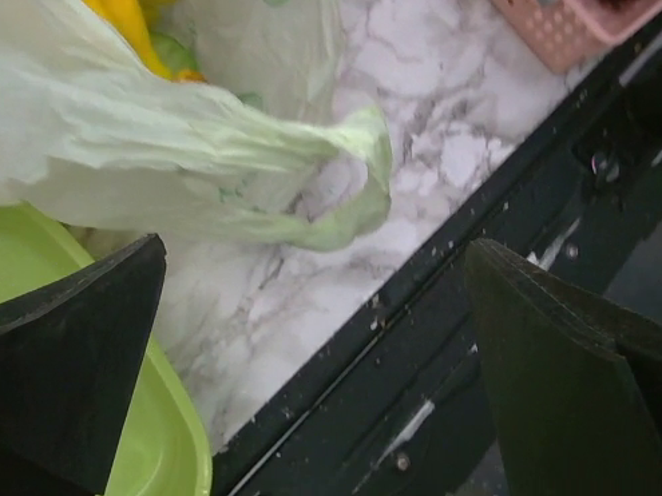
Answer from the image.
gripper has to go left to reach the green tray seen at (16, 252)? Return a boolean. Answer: True
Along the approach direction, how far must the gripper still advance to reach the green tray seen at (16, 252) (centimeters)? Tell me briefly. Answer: Still 12.3 cm.
